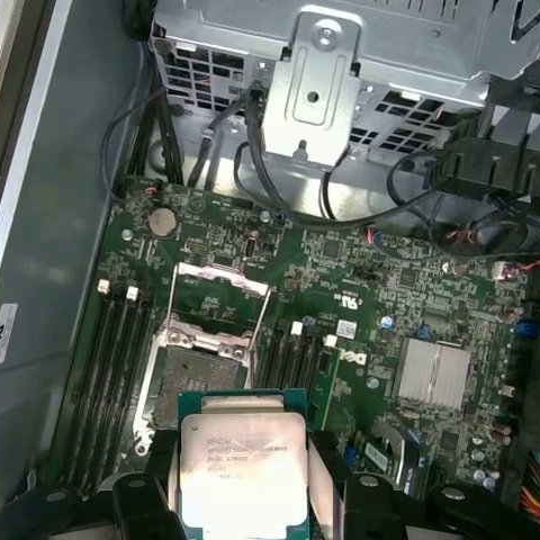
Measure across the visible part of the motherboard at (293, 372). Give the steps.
Real size ≈ 30.4 cm
Edge pixels: (81, 326), (500, 418)
Size in the image = √((500 - 81)² + (418 - 326)²) = 429 px
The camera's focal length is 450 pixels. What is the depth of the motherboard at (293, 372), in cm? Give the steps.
Distance from the camera = focal length · real size / size in the image = 450 · 30.4 / 429 = 31.9 cm
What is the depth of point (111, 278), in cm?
32.2
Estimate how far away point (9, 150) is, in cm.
17.7
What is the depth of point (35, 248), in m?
0.221
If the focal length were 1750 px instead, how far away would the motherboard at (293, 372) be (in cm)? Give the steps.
Distance from the camera = focal length · real size / size in the image = 1750 · 30.4 / 429 = 124.0 cm
